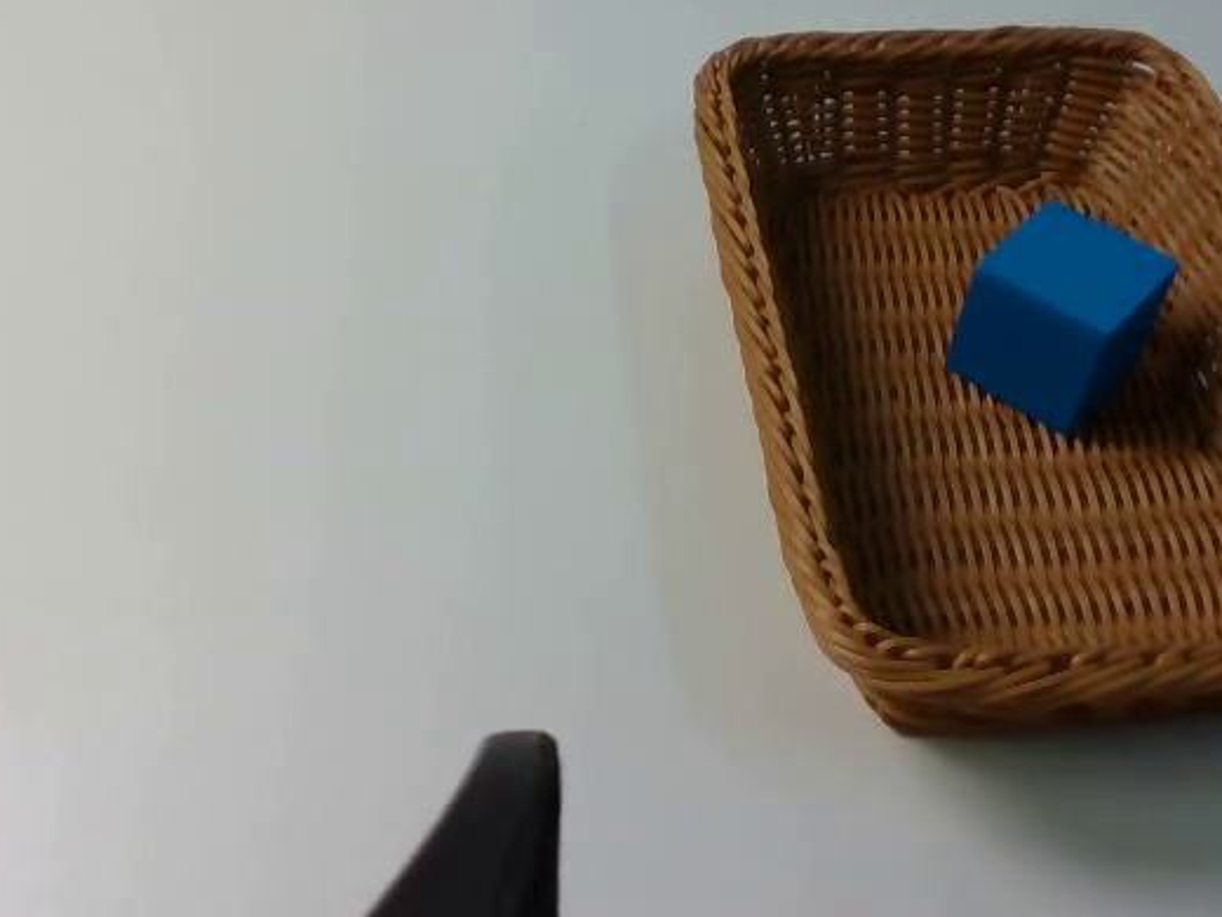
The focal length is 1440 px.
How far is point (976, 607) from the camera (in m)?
0.468
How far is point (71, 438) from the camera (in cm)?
51.0
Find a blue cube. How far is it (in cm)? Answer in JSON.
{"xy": [1065, 297], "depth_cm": 48.4}
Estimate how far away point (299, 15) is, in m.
0.686
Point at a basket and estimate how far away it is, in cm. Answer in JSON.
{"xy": [1002, 572], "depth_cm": 47.7}
